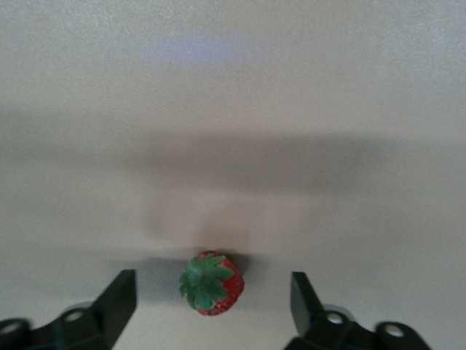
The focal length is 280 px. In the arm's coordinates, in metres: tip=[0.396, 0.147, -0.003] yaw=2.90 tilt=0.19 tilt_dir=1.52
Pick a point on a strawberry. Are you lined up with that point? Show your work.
Strawberry: pixel (211, 282)
Where the gripper would land: (216, 278)
Gap right in the image ~ -0.002 m
Gap up in the image ~ 0.012 m
Image right, in the arm's axes = (cos(yaw), sin(yaw)) = (cos(2.90), sin(2.90)) = (-0.971, 0.239)
Image up, in the arm's axes = (-sin(yaw), cos(yaw)) = (-0.239, -0.971)
Move = gap right * image right + gap up * image up = -0.002 * (-0.971, 0.239) + 0.012 * (-0.239, -0.971) = (-0.001, -0.012) m
Goal = tip + move = (0.396, 0.147) + (-0.001, -0.012) = (0.395, 0.135) m
Length of the move = sqrt((-0.001)**2 + (-0.012)**2) = 0.012 m
Lined up (within 0.02 m)? 0.012 < 0.02, so yes
